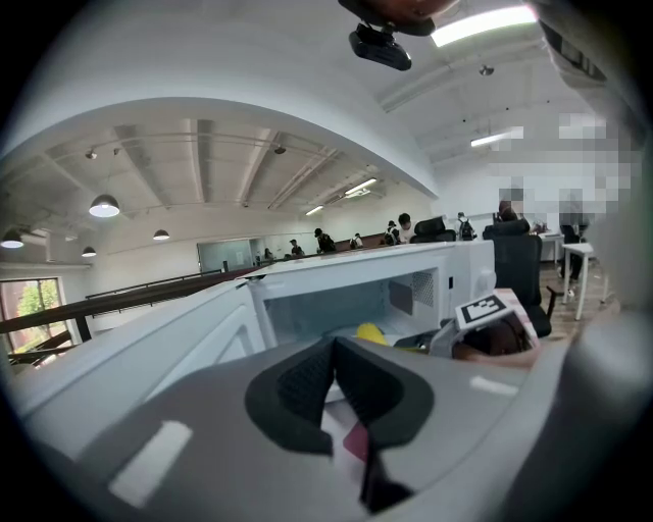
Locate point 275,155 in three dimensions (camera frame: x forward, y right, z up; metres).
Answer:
(3.128, -1.261, 2.534)

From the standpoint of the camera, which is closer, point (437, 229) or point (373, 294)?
point (373, 294)

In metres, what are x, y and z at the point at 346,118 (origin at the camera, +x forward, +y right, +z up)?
(1.346, 0.193, 1.601)

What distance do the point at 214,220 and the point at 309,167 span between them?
3636 millimetres

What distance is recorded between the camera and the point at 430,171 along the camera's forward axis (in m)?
3.309

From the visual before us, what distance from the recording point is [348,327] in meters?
0.429

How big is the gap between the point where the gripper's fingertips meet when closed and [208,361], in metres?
0.095

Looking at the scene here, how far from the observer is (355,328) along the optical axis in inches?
16.31

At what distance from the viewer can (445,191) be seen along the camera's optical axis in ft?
12.060

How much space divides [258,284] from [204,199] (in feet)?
20.270

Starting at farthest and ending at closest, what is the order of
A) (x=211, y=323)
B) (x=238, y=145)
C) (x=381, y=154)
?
(x=238, y=145) > (x=381, y=154) > (x=211, y=323)

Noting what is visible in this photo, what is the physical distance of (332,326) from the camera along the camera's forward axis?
0.460 m

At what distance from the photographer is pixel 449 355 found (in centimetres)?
13.9

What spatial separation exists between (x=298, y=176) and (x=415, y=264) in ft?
15.621

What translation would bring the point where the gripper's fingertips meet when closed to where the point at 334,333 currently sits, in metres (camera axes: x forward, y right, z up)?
(0.298, 0.006, -0.149)

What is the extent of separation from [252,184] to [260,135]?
2.084m

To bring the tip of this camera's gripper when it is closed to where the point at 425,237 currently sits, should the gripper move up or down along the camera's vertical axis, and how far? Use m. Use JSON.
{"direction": "up", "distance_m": 0.310}

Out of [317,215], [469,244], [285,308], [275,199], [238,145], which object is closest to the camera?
[469,244]

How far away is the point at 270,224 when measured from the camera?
5192 millimetres

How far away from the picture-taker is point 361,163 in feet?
11.824

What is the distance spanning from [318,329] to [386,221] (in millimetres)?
5263

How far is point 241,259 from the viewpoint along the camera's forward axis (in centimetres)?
493.9

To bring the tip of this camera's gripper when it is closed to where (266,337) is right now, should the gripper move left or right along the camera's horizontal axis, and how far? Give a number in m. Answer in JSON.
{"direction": "left", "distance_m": 0.093}

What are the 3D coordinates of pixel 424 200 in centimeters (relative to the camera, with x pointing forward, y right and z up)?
(415.9, 298.4, 191.9)

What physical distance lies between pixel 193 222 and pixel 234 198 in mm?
1653

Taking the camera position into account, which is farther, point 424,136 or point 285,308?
point 424,136
